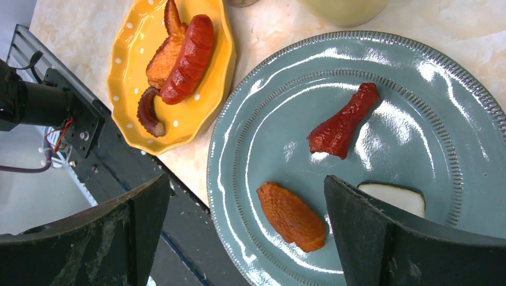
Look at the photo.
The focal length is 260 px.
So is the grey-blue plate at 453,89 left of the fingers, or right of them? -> right
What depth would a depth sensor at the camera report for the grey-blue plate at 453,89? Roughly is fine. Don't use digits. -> fifteen centimetres
